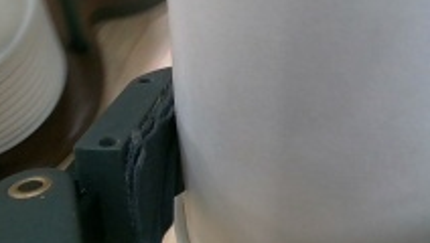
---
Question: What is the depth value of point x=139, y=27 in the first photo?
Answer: 22.8 cm

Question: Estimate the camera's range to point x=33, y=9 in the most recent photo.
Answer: 15.5 cm

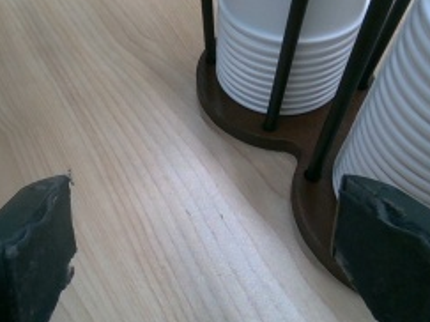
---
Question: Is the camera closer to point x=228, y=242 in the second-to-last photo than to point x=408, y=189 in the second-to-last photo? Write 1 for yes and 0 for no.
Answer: 0

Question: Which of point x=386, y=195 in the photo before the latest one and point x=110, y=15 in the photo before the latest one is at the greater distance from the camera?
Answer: Point x=110, y=15 in the photo before the latest one

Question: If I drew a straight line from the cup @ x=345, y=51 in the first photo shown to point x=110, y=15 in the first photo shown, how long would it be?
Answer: 19.1 cm

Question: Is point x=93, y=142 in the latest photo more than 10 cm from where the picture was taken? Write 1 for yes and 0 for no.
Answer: 1

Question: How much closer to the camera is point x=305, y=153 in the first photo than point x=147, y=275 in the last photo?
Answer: 12.0 cm

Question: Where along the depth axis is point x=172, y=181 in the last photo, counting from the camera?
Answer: 21.2 cm

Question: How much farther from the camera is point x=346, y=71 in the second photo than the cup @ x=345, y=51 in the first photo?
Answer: 9.9 cm

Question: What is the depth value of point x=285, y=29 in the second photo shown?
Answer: 16.7 cm

